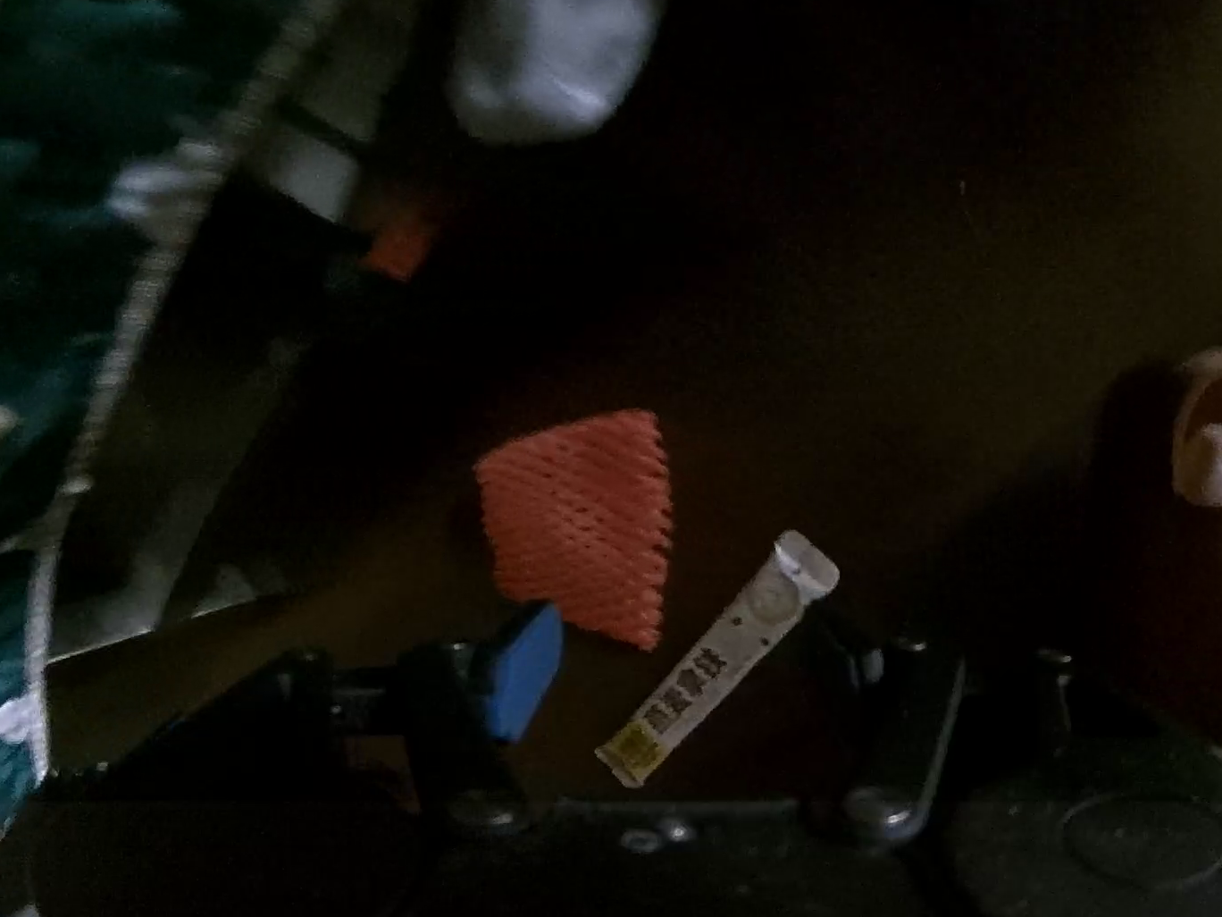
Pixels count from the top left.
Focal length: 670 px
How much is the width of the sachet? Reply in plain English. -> I'd estimate 2.5 centimetres.
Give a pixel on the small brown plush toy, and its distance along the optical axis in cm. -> I can't find the small brown plush toy in this picture.
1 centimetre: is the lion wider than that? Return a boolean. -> The camera can't see the lion from here.
